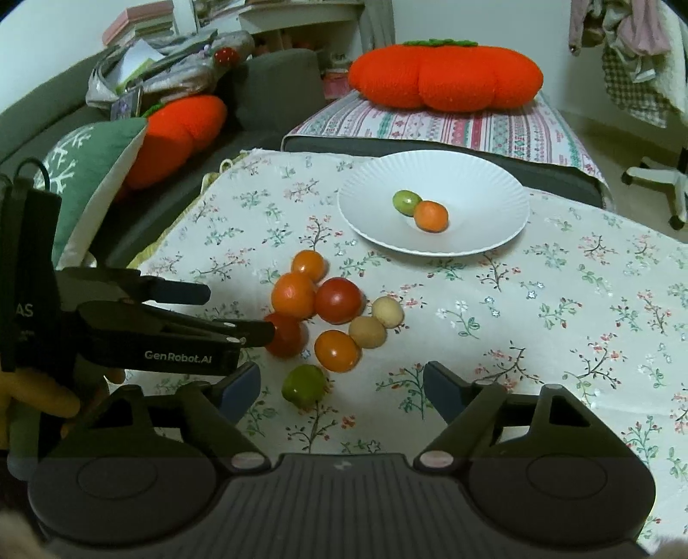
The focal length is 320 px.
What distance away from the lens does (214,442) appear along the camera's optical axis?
0.200 feet

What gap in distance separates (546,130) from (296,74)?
0.52 m

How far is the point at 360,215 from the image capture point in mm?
335

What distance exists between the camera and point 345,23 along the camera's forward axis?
141.9 cm

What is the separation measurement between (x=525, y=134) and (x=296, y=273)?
0.41m

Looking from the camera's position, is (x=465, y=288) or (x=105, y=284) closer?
(x=105, y=284)

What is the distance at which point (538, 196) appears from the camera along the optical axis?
1.206 feet

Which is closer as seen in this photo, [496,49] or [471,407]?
[471,407]

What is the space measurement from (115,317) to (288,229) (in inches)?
10.99

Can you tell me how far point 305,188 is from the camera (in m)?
0.45

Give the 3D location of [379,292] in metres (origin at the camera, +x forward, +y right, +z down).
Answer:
(0.299, 0.036, 0.000)

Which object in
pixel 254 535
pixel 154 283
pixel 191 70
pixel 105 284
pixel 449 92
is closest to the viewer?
pixel 254 535

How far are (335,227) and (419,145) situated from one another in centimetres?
21.0

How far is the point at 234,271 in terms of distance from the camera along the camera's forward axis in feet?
1.17

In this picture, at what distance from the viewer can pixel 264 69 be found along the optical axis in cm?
53.1

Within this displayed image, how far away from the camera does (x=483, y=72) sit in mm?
364

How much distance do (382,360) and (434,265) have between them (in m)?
0.12

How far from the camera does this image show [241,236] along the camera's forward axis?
1.315 feet

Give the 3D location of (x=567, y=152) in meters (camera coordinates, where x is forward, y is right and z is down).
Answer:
(0.360, 0.341, -0.211)

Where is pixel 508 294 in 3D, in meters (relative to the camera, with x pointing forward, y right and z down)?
(0.273, 0.158, 0.002)

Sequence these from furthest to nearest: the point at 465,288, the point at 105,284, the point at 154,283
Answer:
the point at 465,288 > the point at 154,283 > the point at 105,284

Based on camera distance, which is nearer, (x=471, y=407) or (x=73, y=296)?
(x=471, y=407)

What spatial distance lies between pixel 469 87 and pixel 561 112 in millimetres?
1646
